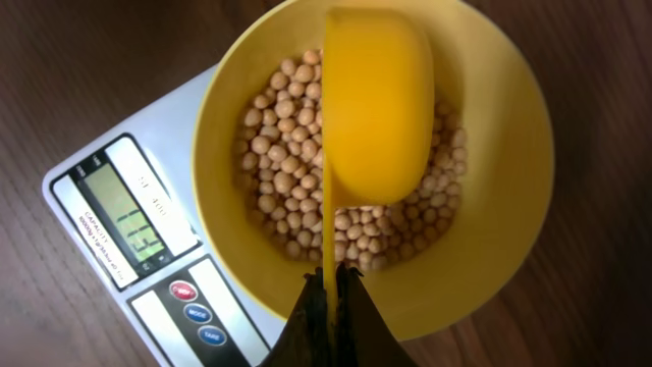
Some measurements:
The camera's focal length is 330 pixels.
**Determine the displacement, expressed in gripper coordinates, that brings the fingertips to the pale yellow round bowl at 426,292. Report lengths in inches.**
1.6 in to the right, 0.9 in down, 1.1 in forward

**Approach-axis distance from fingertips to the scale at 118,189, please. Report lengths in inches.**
3.1 in

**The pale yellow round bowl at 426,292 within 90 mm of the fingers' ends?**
yes

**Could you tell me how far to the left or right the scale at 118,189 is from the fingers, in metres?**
0.105 m to the left

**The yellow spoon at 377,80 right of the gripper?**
yes

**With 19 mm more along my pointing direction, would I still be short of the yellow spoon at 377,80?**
yes

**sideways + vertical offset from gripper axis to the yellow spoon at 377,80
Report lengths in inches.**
0.6 in to the right, 2.3 in up

